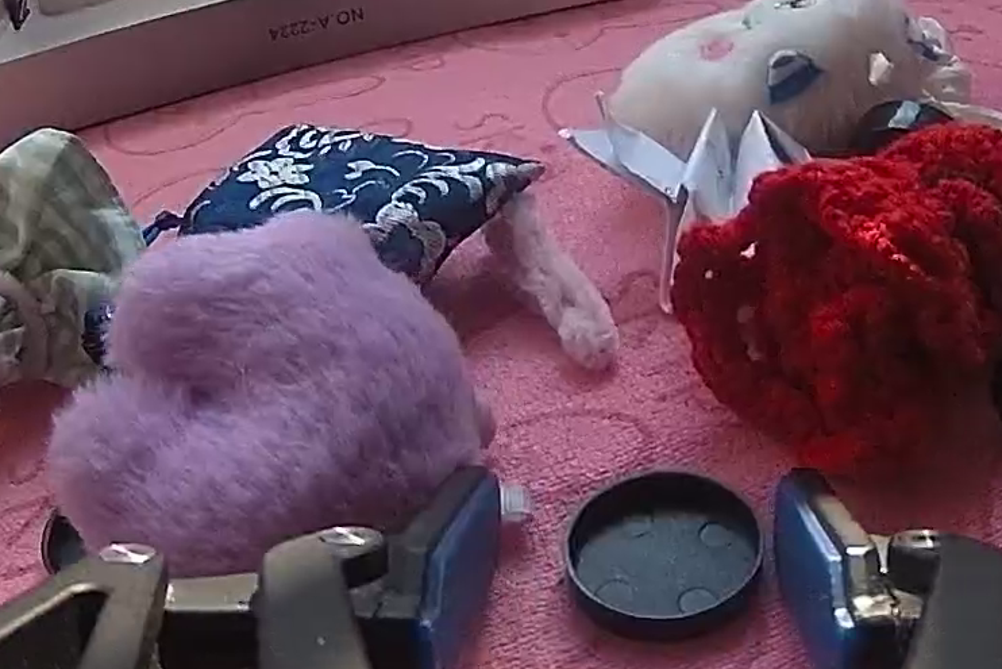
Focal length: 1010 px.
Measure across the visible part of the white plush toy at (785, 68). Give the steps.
Actual size ~ 9.3 cm
Edges: (612, 92), (948, 47)
Size in pixels = sqrt((948 - 612)**2 + (92 - 47)**2) = 339 px
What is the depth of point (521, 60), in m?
0.36
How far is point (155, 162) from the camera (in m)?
0.31
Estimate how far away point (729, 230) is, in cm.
17.8
